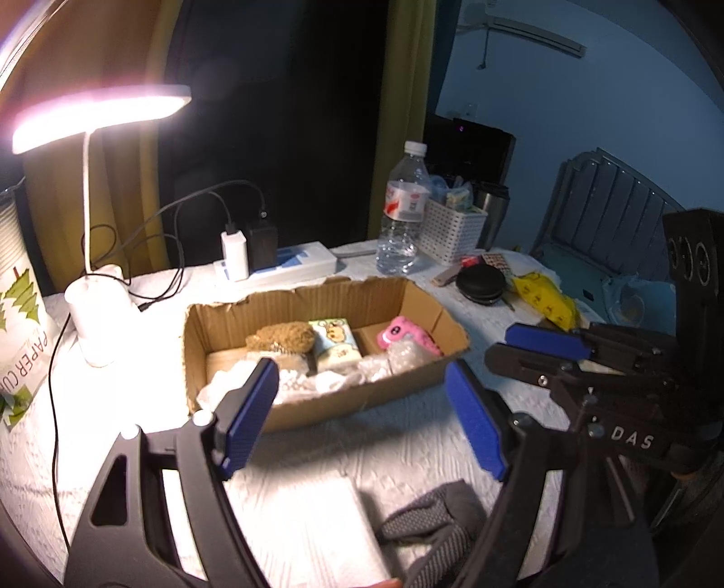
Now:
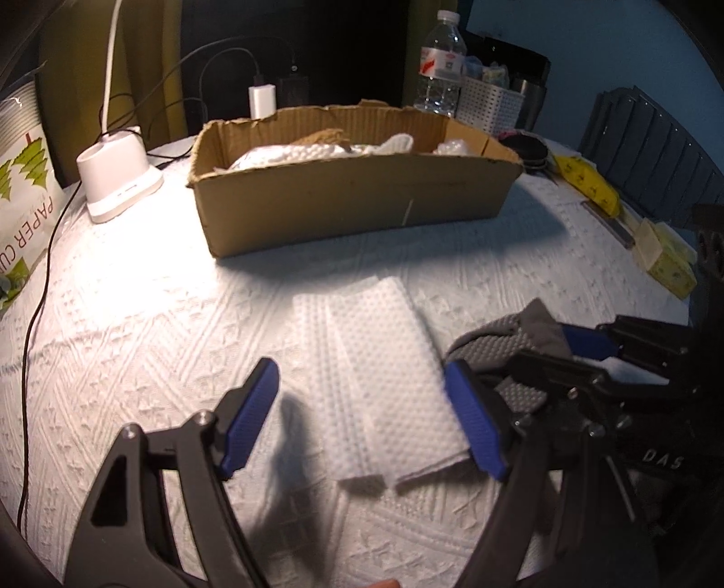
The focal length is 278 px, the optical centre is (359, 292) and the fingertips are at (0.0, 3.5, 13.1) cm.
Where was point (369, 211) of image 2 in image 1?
[331, 412]
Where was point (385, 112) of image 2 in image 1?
[347, 287]
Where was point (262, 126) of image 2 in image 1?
[235, 309]
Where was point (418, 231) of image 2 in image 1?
[374, 413]
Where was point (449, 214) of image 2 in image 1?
[400, 396]
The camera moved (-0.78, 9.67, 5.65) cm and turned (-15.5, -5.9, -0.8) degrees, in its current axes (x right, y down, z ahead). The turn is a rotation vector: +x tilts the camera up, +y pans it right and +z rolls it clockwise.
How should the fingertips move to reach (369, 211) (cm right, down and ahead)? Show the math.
Match in image 1: (331, 412)
Lens distortion: too large to triangulate
Depth ≈ 18.8 cm
Right of the camera ≈ 0.7 cm
Down from the camera ≈ -5.7 cm
From the fingertips = (right, down, depth) − fingertips = (0.7, -5.7, 18.8) − (0.0, 3.5, 13.1) = (0.7, -9.2, 5.7) cm
Between the fingers? no
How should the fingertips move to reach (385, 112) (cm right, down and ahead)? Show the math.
Match in image 1: (347, 287)
Lens distortion: too large to triangulate
Depth ≈ 24.3 cm
Right of the camera ≈ 2.7 cm
Down from the camera ≈ -18.6 cm
From the fingertips = (right, down, depth) − fingertips = (2.7, -18.6, 24.3) − (0.0, 3.5, 13.1) = (2.7, -22.1, 11.2) cm
Between the fingers? no
